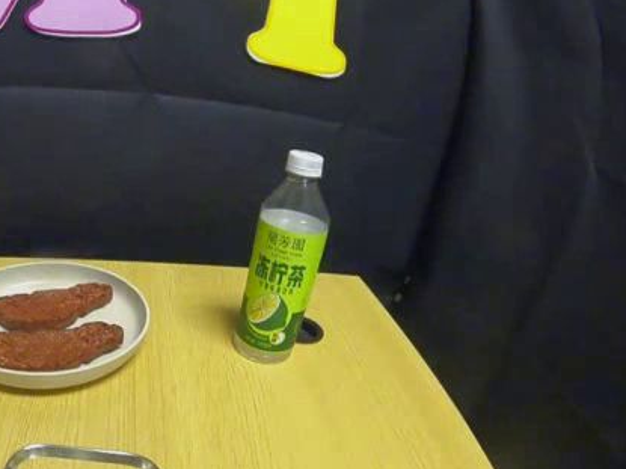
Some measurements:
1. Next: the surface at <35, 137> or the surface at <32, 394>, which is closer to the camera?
The surface at <32, 394>
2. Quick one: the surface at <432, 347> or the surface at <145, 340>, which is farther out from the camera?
The surface at <432, 347>
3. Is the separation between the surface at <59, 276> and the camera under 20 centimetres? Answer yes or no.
No
